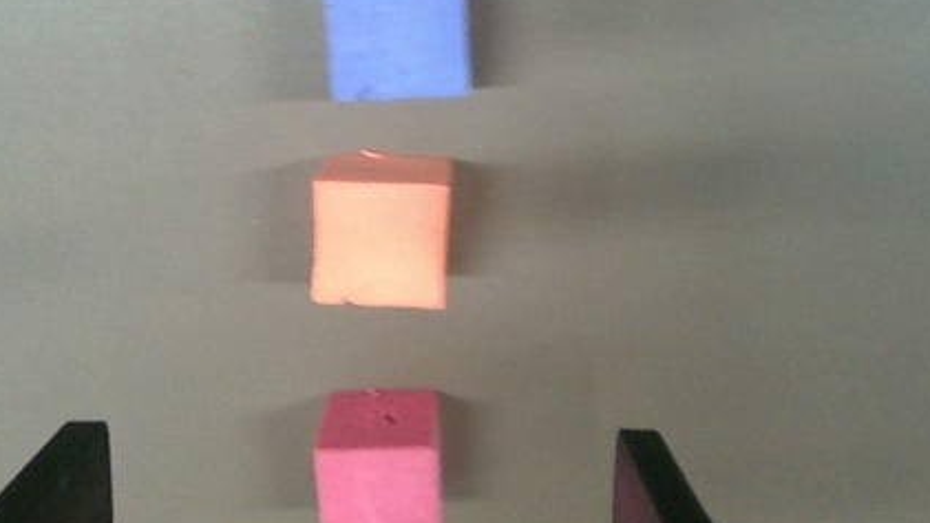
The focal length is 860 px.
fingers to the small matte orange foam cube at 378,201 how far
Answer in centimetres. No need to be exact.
24 centimetres

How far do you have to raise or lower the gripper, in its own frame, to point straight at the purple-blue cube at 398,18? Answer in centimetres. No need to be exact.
up 10 centimetres

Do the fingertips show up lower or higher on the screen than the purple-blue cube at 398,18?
lower

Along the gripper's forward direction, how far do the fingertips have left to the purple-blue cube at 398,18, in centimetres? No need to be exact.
22 centimetres

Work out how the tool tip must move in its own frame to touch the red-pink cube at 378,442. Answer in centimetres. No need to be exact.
left 1 centimetre / down 10 centimetres / forward 25 centimetres

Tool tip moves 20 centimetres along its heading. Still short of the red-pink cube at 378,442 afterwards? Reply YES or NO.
YES

